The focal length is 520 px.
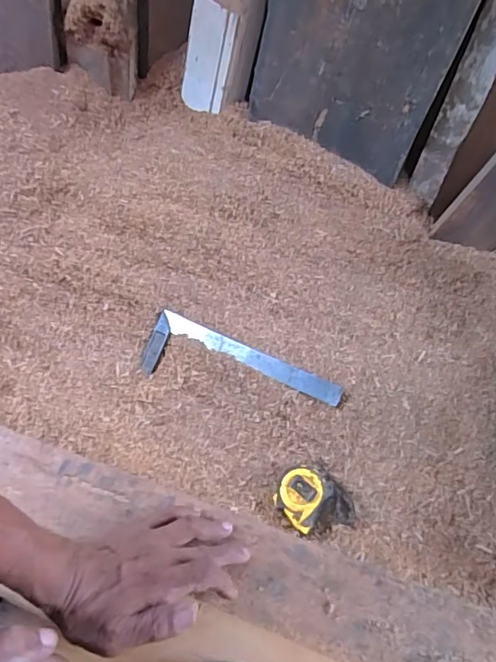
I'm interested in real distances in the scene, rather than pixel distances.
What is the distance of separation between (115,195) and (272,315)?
0.344 metres

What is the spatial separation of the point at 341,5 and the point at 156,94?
0.419 meters

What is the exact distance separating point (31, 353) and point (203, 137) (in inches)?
18.65

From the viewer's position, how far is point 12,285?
0.874 m

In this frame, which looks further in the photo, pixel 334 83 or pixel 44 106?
pixel 44 106

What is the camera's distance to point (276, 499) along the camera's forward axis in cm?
66.3

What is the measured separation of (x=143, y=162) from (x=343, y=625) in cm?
77.8

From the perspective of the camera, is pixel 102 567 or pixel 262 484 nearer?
pixel 102 567

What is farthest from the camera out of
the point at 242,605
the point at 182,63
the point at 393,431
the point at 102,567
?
the point at 182,63

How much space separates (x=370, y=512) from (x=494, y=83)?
23.02 inches

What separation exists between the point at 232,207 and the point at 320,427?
1.275ft

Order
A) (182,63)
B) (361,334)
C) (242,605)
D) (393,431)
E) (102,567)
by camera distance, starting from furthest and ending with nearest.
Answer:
(182,63)
(361,334)
(393,431)
(242,605)
(102,567)

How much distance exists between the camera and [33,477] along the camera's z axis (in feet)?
1.838

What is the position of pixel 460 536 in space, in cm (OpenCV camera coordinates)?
(25.6, 24.8, 63.3)

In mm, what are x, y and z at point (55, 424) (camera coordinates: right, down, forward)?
(-279, 135, 760)

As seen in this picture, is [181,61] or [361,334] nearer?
[361,334]

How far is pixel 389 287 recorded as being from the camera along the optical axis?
807 millimetres

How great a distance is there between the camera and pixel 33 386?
810mm

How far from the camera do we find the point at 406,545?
0.623m

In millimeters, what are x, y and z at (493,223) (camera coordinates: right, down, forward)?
(377, -165, 805)

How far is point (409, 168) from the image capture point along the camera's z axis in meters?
0.819

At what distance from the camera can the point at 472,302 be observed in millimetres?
797

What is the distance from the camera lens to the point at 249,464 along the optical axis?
0.717m
